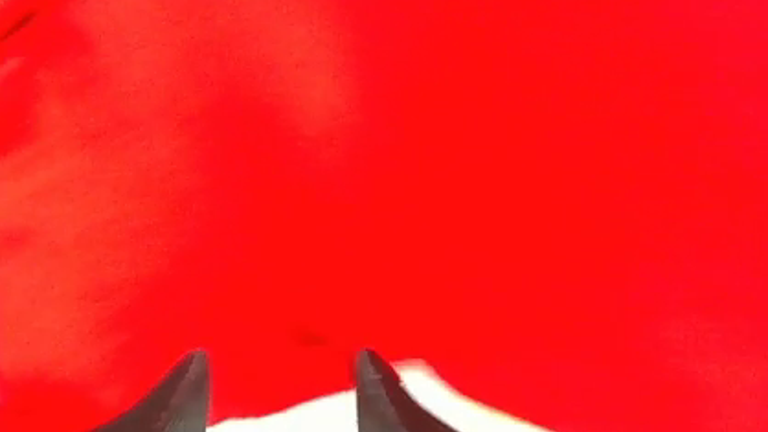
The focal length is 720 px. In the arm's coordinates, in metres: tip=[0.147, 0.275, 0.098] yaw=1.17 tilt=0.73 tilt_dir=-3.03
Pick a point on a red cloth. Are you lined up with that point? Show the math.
Red cloth: pixel (500, 102)
Going straight down, the gripper lands at: (393, 270)
Error right in the image ≈ 0.029 m
Error up in the image ≈ 0.051 m
Image right, in the arm's axes = (cos(yaw), sin(yaw)) = (cos(1.17), sin(1.17)) = (0.390, 0.921)
Image up, in the arm's axes = (-sin(yaw), cos(yaw)) = (-0.921, 0.390)
Move = error right * image right + error up * image up = 0.029 * (0.390, 0.921) + 0.051 * (-0.921, 0.390) = (-0.036, 0.047) m
Goal = tip + move = (0.147, 0.275) + (-0.036, 0.047) = (0.111, 0.322) m
Distance to move = sqrt((-0.036)^2 + 0.047^2) = 0.059 m
Lined up (within 0.02 m)? 0.059 >= 0.02, so no
